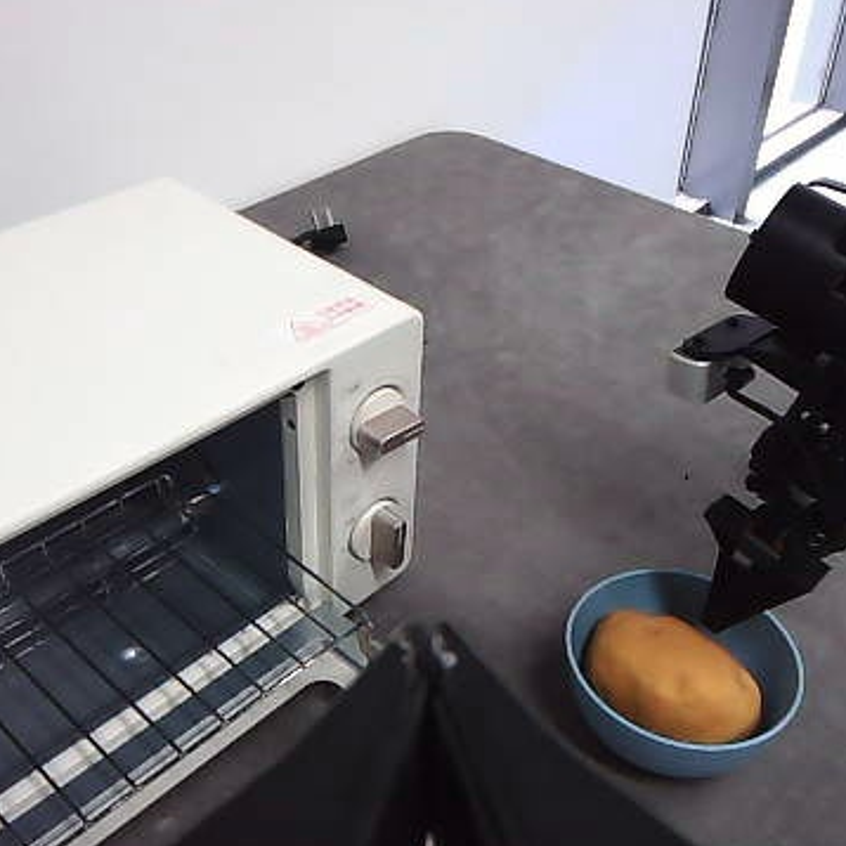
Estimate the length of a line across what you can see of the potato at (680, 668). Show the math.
True size ≈ 5.9 cm
Edge pixels: (650, 729), (699, 632)
Apparent size = sqrt((699 - 650)^2 + (729 - 632)^2) = 109 px
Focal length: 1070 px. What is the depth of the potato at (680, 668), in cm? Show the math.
Depth = focal length * true size / apparent size = 1070 * 5.9 / 109 = 57.9 cm
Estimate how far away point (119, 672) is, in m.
0.547
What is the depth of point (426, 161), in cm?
119.8
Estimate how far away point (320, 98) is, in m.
1.115
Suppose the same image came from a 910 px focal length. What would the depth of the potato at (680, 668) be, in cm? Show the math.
Depth = focal length * true size / apparent size = 910 * 5.9 / 109 = 49.3 cm
